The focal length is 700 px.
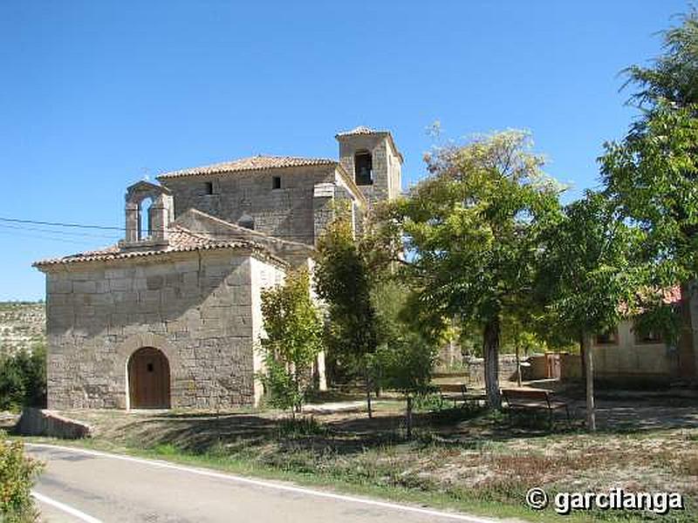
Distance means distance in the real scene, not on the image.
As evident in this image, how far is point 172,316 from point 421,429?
985 cm

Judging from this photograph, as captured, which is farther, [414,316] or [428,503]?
[414,316]

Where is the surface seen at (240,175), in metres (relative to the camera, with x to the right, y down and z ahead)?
(-5.09, -4.03, 32.84)

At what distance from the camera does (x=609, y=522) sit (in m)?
8.00

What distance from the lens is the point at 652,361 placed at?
24594 millimetres

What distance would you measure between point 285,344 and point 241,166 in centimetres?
1729

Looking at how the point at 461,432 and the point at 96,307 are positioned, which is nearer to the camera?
the point at 461,432

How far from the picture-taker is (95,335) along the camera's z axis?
22531 millimetres

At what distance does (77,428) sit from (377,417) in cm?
792

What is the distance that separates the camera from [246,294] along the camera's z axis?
69.0 feet

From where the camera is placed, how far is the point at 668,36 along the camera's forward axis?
18.5 meters

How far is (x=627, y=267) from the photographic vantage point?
12.3 meters

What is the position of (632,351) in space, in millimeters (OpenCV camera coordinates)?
(10291, 3272, 25391)

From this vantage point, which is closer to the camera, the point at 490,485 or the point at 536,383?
the point at 490,485

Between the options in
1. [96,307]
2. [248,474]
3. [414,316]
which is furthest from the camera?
[96,307]

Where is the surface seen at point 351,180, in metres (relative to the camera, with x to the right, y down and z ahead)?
(0.11, -4.09, 35.50)

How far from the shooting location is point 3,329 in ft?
156

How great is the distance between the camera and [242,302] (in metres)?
21.1

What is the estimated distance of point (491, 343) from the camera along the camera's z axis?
16.6 meters

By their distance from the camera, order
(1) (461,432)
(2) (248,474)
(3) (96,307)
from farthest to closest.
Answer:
(3) (96,307)
(1) (461,432)
(2) (248,474)

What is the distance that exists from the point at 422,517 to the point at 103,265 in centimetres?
1700

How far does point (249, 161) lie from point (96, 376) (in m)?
14.9

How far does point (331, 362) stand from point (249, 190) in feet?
30.3
